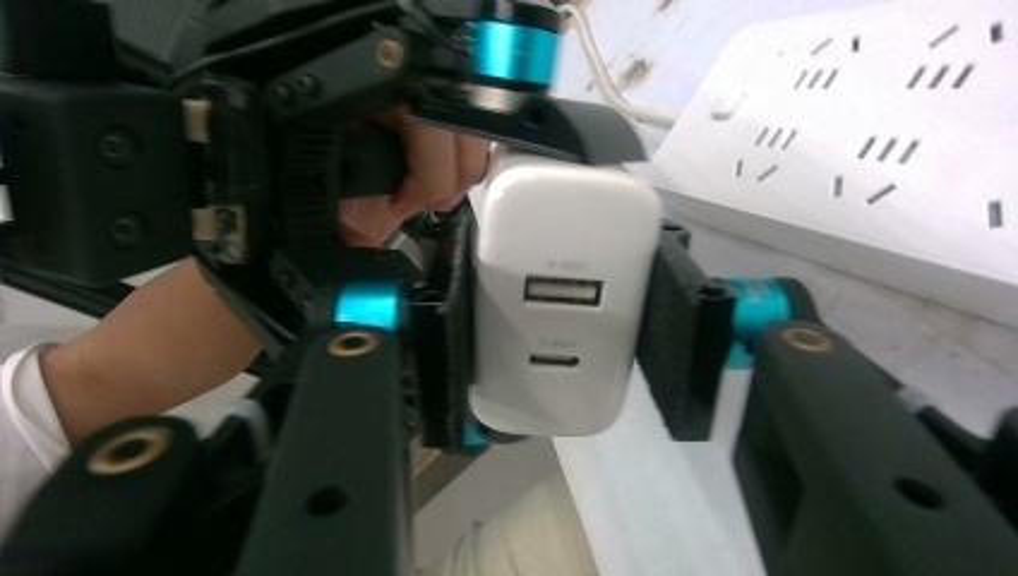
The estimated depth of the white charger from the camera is three inches.
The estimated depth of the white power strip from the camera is seven inches.
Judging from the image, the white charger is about two inches long.
